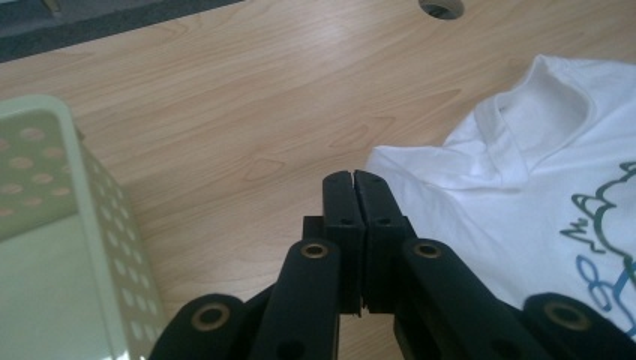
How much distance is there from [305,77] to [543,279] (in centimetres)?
23.2

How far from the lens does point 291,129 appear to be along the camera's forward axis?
0.26 m

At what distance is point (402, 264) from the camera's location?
0.232 feet

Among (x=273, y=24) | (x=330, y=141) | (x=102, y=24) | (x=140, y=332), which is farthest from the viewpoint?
(x=102, y=24)

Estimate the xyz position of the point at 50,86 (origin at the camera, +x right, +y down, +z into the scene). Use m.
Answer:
(-0.214, -0.075, 0.258)

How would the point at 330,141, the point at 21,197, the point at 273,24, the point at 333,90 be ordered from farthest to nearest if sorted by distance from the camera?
the point at 273,24 → the point at 333,90 → the point at 330,141 → the point at 21,197

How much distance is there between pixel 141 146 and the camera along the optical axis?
23.8cm

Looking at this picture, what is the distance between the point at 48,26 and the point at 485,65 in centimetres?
139.2

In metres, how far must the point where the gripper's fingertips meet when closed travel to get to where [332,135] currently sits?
0.15

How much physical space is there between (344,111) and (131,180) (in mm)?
166

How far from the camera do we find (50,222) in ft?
0.67

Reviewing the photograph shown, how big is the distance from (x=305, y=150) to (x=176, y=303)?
13.3 cm

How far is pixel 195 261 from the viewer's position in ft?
0.67

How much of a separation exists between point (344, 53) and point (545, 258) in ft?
0.75

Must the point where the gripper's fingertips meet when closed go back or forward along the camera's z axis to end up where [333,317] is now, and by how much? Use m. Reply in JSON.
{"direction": "back", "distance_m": 0.060}

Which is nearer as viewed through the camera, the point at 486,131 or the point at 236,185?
the point at 236,185

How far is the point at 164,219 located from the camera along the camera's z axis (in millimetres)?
214

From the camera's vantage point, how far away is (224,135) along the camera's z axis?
247mm

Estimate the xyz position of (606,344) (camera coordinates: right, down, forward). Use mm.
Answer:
(44, 25, 49)

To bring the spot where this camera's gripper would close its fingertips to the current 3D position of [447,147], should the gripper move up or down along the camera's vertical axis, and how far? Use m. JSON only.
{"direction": "up", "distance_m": 0.032}

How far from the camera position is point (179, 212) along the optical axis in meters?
0.22

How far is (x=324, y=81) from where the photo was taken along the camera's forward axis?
0.28 metres

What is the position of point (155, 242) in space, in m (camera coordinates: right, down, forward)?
(-0.104, 0.040, 0.207)

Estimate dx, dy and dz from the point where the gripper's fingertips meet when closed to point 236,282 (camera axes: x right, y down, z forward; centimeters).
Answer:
(-6.0, 5.5, 8.6)

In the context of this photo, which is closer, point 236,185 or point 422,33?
point 236,185

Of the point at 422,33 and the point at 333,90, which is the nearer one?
the point at 333,90

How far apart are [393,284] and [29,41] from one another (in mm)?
1456
